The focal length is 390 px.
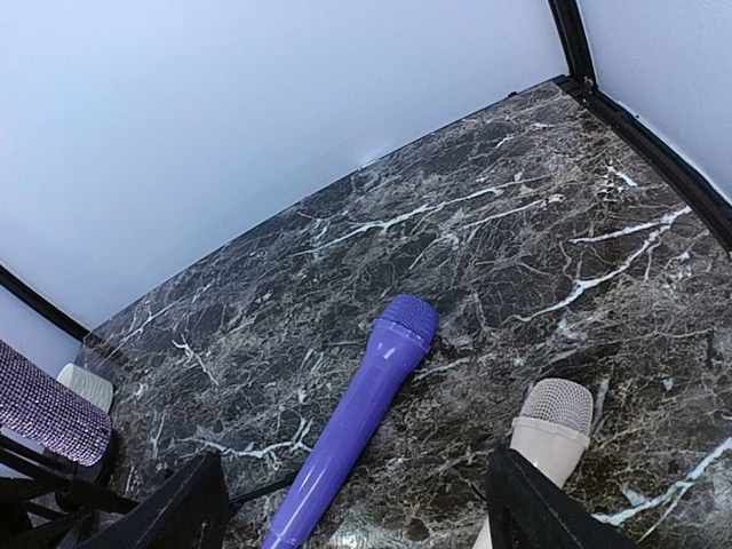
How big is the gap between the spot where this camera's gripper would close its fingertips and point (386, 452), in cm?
20.2

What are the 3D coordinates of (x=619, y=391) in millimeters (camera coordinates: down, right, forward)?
(77, 174, 210)

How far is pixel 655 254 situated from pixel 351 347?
0.913 ft

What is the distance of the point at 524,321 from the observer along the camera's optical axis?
28.1 cm

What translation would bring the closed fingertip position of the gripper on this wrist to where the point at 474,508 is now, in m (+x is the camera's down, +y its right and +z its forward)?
(0.100, 0.077, 0.124)

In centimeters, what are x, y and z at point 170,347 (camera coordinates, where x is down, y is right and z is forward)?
(10.8, -27.7, 53.8)

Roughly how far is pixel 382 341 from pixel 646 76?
1.359ft

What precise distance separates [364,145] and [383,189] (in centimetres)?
11.0

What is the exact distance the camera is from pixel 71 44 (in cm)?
39.3

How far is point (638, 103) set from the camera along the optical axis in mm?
363

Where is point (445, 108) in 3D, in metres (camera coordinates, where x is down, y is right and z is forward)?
(-0.239, 0.129, 0.517)

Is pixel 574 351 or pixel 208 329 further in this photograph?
pixel 208 329

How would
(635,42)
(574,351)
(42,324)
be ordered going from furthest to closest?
(42,324) → (635,42) → (574,351)

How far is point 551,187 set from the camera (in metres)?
0.344

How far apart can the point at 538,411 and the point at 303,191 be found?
500 millimetres

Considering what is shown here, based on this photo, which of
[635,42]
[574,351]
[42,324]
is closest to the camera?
[574,351]

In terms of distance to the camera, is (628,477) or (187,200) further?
(187,200)

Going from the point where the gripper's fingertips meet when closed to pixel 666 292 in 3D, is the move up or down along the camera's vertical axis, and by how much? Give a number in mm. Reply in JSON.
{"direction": "up", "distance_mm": 39}

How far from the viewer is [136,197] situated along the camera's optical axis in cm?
59.5

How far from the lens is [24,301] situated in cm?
72.3

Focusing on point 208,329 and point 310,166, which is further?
point 310,166

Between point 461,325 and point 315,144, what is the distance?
0.366 meters

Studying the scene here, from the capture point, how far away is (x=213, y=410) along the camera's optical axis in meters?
0.405

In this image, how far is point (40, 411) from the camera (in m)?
0.147

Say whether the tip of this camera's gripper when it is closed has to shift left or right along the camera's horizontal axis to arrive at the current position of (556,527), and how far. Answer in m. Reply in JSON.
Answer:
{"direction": "right", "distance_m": 0.037}

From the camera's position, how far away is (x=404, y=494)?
24.7 centimetres

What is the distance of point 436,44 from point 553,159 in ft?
0.746
